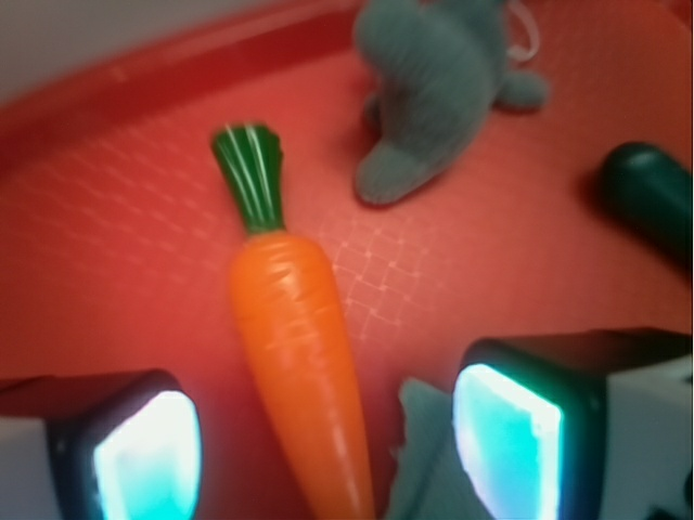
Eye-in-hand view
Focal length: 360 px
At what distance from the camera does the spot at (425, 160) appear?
10.8 cm.
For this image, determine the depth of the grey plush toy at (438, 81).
9.0 cm.
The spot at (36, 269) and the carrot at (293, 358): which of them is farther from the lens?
The spot at (36, 269).
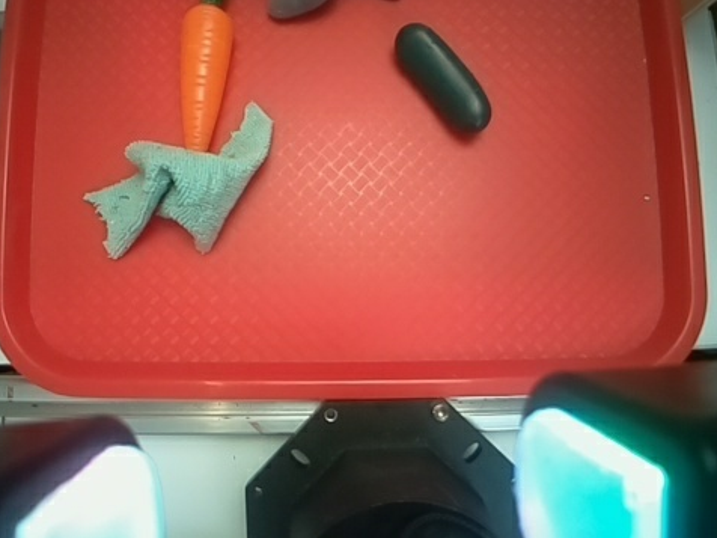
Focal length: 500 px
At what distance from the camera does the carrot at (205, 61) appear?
27.5 cm.
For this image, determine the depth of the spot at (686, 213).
29.0 cm.
